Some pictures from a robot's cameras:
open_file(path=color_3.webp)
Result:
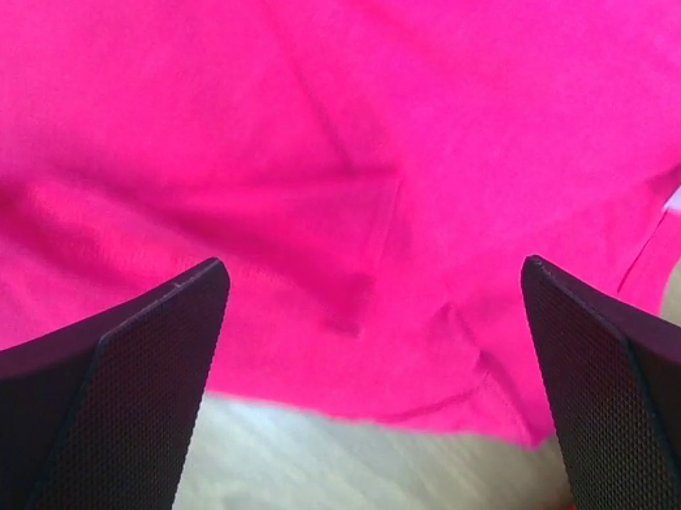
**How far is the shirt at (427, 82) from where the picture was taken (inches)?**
8.4

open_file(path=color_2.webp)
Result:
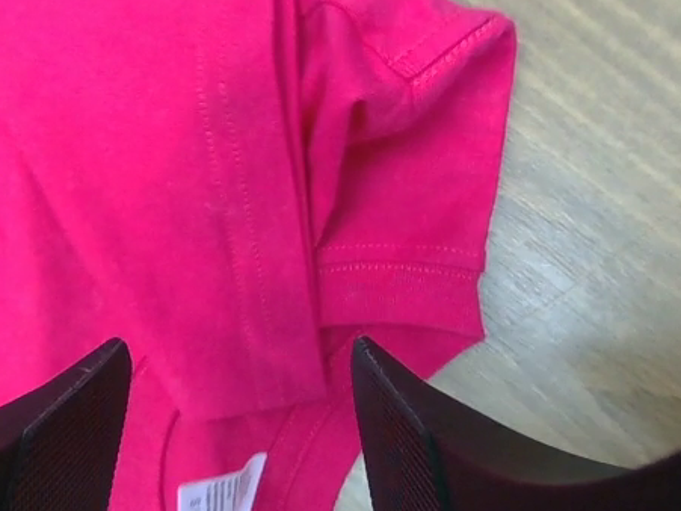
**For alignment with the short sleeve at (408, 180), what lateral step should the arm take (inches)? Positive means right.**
2.0

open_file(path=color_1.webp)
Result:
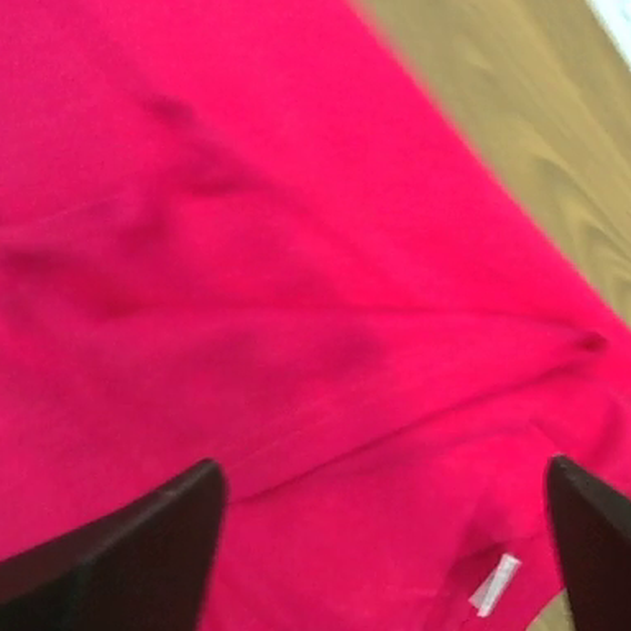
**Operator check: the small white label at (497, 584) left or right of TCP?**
right

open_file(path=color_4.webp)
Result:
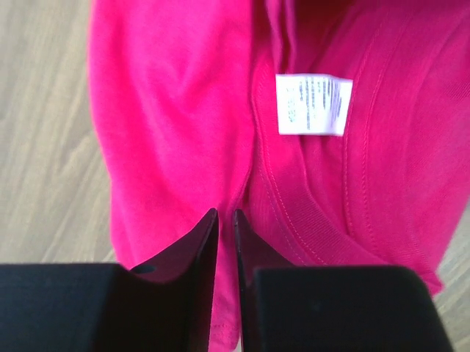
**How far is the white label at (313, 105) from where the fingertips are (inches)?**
2.7

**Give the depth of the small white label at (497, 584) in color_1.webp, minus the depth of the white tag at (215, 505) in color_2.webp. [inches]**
3.3

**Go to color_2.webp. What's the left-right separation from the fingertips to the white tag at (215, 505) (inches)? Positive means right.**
-0.3

